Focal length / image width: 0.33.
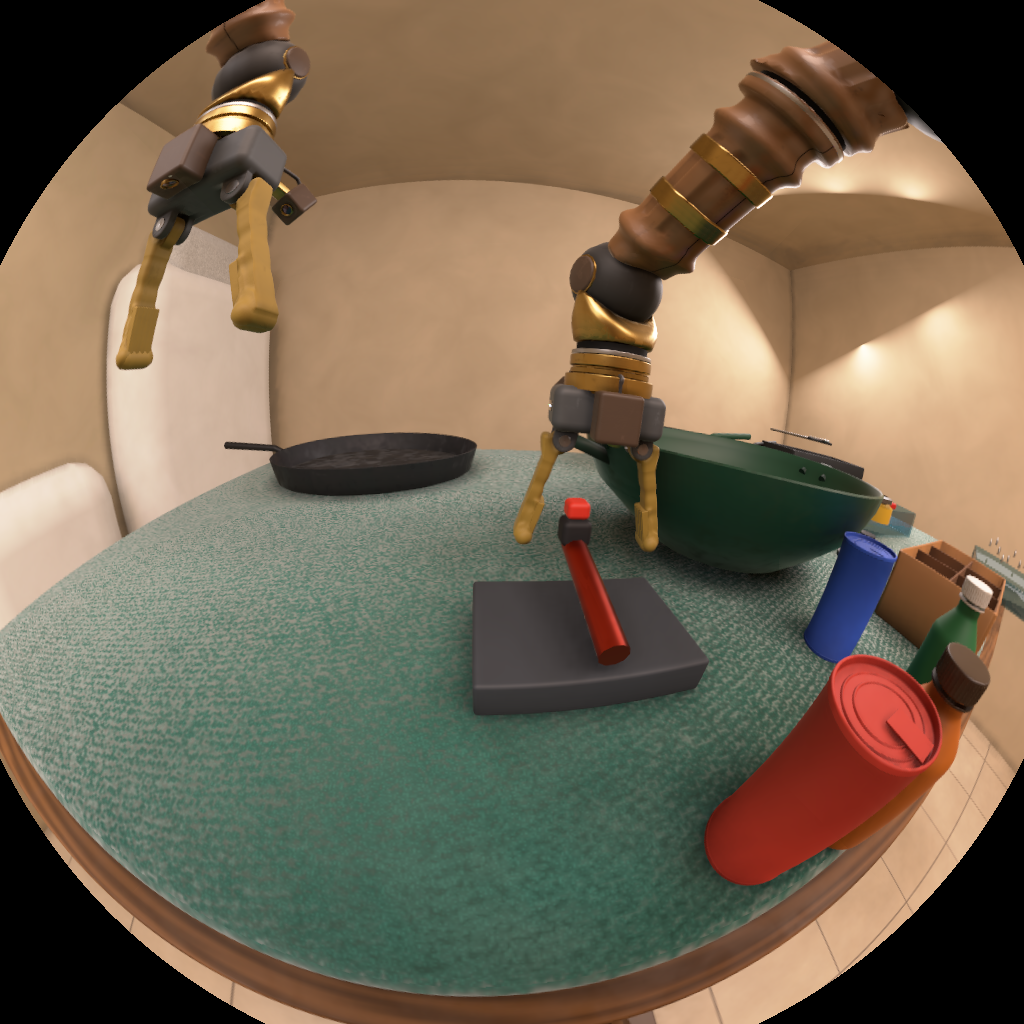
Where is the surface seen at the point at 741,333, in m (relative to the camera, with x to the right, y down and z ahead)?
(1.496, -1.164, 1.669)

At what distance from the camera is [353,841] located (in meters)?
0.096

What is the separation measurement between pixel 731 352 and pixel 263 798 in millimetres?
2516

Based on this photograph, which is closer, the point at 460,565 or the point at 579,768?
the point at 579,768

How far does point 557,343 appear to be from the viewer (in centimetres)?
164.7

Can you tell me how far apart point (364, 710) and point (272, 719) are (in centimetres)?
6.5

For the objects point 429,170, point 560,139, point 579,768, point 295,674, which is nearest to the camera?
point 579,768

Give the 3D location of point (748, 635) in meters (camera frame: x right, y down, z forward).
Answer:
(0.221, 0.116, 0.253)

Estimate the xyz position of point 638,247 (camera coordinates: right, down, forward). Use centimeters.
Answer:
(7.9, -16.6, 16.0)

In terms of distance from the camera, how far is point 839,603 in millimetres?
195

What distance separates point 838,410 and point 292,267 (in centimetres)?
341.5

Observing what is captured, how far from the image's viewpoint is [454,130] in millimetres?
842

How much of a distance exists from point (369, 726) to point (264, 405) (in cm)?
183.0

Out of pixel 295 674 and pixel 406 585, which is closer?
pixel 295 674

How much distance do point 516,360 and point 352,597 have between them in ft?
5.348

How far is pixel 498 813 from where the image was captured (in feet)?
0.407

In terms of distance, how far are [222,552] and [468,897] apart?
46.2cm

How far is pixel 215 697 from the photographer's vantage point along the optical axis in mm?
150

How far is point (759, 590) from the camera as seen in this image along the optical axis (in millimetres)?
326

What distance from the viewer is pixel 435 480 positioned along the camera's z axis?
2.160ft

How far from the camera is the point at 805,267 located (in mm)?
1337

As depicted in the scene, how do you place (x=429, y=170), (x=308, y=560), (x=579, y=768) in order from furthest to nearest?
1. (x=429, y=170)
2. (x=308, y=560)
3. (x=579, y=768)
